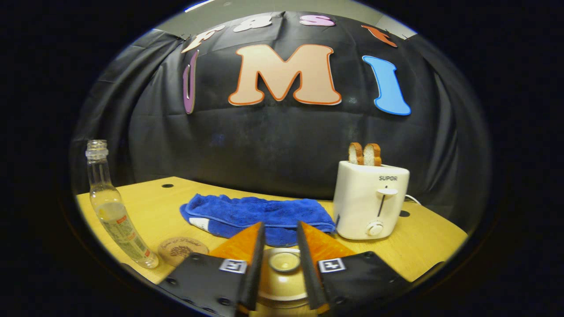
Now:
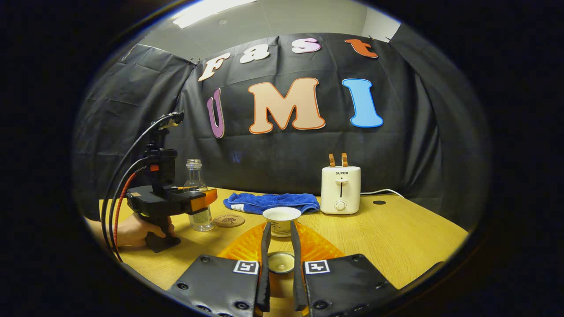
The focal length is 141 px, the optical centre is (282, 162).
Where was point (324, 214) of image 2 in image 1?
[344, 239]
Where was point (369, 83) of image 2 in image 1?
[393, 66]
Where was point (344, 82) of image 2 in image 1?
[365, 58]
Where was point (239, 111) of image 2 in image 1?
[219, 77]
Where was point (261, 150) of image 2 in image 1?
[244, 130]
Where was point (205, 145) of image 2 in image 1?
[174, 124]
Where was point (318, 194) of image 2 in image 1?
[324, 200]
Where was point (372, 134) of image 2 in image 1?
[399, 124]
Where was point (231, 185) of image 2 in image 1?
[203, 178]
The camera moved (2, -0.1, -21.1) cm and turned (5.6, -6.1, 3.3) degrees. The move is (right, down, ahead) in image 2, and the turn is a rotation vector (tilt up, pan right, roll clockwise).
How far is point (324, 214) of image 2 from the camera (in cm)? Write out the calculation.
Same point in image 1: (344, 239)
Lens distortion: too large to triangulate
Depth ~ 40.2 cm
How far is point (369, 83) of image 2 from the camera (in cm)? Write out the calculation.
Same point in image 1: (393, 66)
Lens distortion: too large to triangulate
Depth ~ 49.5 cm
